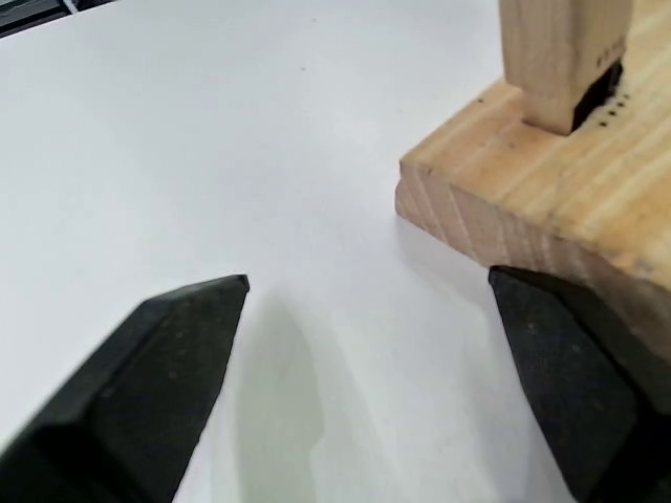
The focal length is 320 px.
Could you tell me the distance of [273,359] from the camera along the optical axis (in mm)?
99

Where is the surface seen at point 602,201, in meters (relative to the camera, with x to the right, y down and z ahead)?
(0.060, -0.016, 0.075)

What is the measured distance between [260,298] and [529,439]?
8.9cm

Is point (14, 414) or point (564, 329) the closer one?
point (564, 329)

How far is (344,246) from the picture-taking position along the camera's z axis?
12.0 cm

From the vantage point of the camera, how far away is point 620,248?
0.070 metres

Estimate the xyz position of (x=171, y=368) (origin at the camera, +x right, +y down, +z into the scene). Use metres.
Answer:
(-0.035, 0.020, 0.063)

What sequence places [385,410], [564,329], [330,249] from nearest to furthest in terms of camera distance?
[564,329] < [385,410] < [330,249]

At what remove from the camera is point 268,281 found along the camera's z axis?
0.377 feet

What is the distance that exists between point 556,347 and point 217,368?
0.252 feet

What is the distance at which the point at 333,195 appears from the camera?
0.136m

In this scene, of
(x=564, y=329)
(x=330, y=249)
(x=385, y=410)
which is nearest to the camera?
(x=564, y=329)

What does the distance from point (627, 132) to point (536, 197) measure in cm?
3.1

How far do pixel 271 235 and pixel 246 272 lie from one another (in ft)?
0.063

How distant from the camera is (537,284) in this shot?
2.93 inches

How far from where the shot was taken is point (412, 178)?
0.106m

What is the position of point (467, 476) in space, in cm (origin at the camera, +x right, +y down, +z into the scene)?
(2.9, 5.1, 7.8)

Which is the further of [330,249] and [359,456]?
[330,249]

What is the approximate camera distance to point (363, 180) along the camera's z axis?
0.455 ft

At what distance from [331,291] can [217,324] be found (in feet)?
0.136

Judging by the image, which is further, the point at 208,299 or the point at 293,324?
the point at 293,324

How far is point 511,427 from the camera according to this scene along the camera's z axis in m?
0.083

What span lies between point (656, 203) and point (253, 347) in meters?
0.113
